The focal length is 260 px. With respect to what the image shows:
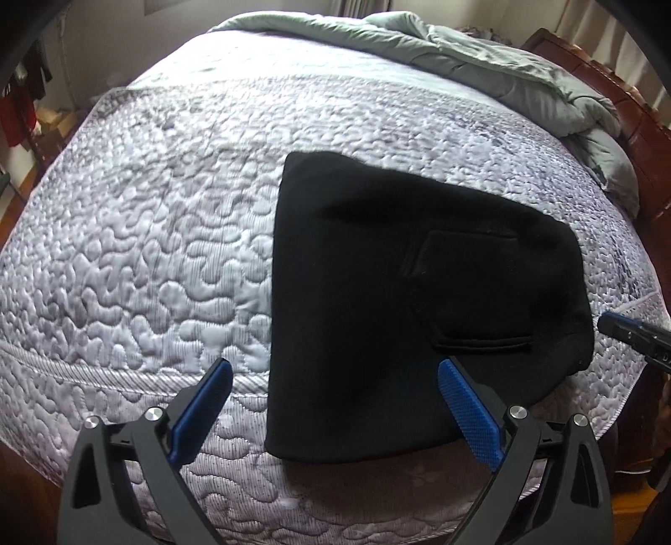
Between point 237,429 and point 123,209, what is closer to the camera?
point 237,429

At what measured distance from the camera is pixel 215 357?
0.532ft

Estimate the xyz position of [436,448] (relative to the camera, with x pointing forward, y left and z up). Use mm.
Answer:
(149, -73, -118)

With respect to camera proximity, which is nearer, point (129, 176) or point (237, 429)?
point (237, 429)

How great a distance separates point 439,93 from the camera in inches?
19.79

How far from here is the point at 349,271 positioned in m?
0.152

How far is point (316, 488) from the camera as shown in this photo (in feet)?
0.420

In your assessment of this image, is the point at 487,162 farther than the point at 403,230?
Yes

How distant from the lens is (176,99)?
0.336 meters

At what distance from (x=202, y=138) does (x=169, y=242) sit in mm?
175

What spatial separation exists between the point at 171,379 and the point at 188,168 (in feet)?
0.727

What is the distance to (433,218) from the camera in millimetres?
175

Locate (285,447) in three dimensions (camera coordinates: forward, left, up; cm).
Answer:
(11.3, 2.6, -8.4)

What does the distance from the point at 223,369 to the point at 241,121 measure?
0.339 m

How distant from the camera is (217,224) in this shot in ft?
0.670

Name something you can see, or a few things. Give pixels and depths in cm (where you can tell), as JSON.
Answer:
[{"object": "back pocket", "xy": [474, 294], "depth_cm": 15.8}, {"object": "black pants", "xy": [403, 294], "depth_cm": 15.4}, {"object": "grey duvet", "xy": [524, 76]}, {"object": "quilted bedspread", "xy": [147, 260], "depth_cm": 17.6}]

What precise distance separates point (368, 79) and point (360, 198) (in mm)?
549

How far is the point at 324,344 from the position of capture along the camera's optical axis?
13.5cm
